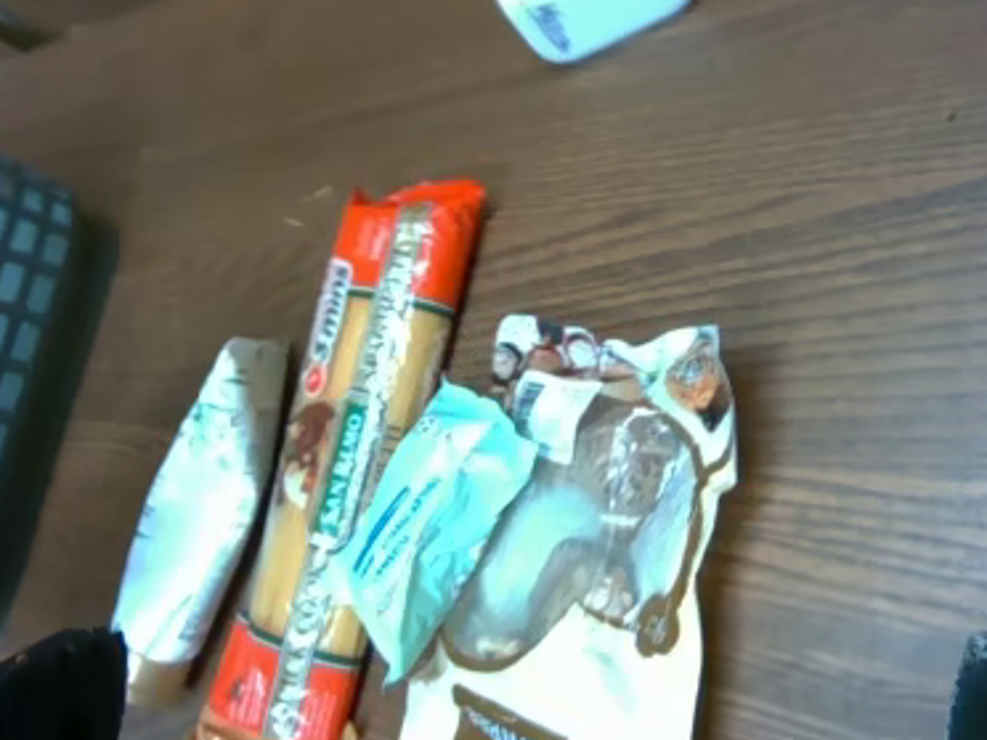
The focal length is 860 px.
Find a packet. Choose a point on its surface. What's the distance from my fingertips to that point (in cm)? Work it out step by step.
Where the fingertips would meet: pixel (529, 678), depth ≈ 9.5 cm
Packet: pixel (460, 470), depth ≈ 37.6 cm
Ahead = object depth - fingertip depth = 37.6 - 9.5 = 28.1 cm
Right of the fingertips ≈ -3.1 cm
Down from the fingertips ≈ 1.2 cm
Straight-line distance = √(ahead² + right² + down²) = √(28.1² + (-3.1)² + 1.2²) = 28.3 cm
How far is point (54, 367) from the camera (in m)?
0.632
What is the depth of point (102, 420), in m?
0.618
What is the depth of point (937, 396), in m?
0.318
